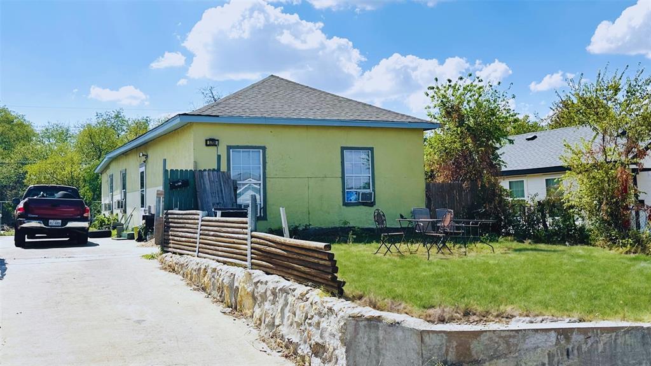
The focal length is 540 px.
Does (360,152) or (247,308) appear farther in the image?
(360,152)

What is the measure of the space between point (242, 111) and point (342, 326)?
9.23 metres

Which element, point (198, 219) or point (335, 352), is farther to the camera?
point (198, 219)

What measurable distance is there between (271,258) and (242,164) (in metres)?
6.70

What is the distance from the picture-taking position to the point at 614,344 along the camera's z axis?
481 centimetres

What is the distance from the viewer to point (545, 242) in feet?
40.3

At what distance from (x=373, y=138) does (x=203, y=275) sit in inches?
289

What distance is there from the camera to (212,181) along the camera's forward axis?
12.2m

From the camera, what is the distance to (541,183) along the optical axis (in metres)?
19.2

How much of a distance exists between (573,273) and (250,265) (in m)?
4.43

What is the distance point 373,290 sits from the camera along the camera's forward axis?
6145mm

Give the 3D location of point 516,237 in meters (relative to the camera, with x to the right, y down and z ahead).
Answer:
(4.59, 1.31, 12.92)

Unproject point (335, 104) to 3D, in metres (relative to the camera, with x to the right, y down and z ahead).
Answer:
(0.30, -2.25, 15.43)

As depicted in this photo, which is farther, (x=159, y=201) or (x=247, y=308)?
(x=159, y=201)

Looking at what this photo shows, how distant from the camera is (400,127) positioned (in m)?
14.6

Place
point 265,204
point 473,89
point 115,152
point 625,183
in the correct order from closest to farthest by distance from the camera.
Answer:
point 625,183 → point 265,204 → point 473,89 → point 115,152

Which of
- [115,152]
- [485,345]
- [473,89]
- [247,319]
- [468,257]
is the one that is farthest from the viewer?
[115,152]

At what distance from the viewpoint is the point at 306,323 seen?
221 inches

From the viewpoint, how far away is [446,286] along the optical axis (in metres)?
6.41

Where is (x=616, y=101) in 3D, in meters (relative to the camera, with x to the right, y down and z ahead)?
(6.39, -1.78, 11.79)

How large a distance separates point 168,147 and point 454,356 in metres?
12.1

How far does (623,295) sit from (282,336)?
3.87 m

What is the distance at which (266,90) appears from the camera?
15.6 m
